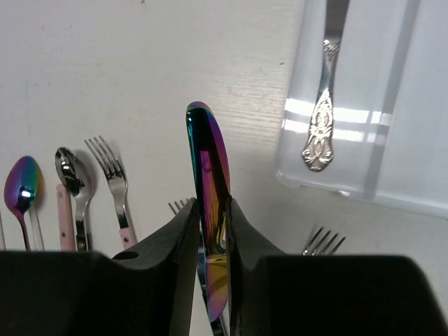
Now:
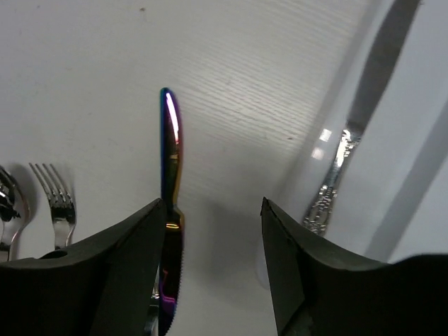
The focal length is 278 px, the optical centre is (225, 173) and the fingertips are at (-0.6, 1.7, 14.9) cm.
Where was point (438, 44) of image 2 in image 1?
out of view
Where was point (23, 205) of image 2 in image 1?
[86, 177]
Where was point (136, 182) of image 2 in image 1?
[167, 139]
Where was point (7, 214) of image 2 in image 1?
[76, 187]
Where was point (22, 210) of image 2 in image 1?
[85, 181]
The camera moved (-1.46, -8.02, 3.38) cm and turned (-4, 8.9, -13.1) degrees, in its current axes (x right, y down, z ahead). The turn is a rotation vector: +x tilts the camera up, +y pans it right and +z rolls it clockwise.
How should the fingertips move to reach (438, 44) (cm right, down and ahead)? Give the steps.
Match in image 1: out of view, so can't triangulate
Depth by eye ≈ 19.2 cm
Right of the camera ≈ 14.9 cm
Down from the camera ≈ -9.0 cm
From the fingertips = (right, down, depth) − fingertips = (14.9, -9.0, 19.2) − (-0.6, 1.7, 14.9) = (15.5, -10.7, 4.3) cm
Between the fingers? no
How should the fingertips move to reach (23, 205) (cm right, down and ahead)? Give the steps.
Match in image 1: (86, 177)
Lens distortion: small
Without the rotation = (86, 177) rotated by (4, -8.9, 13.1) degrees = (32, 117)
Disparity in y = 117 − 205 = -88 px
Pixels from centre = 117 − 173 = -56 px
Depth = (focal length × move down − pixels from centre × move ahead) / disparity = (278 × (-8.02) − (-56) × 3.38) / (-88) = (-2229.56 − (-189.28)) / (-88) = -2040.28 / (-88) = 23.2 cm
Right of the camera ≈ -17.1 cm
Down from the camera ≈ 2.7 cm
From the fingertips = (right, down, depth) − fingertips = (-17.1, 2.7, 23.2) − (-0.6, 1.7, 14.9) = (-16.5, 1.0, 8.3) cm
Between the fingers? no
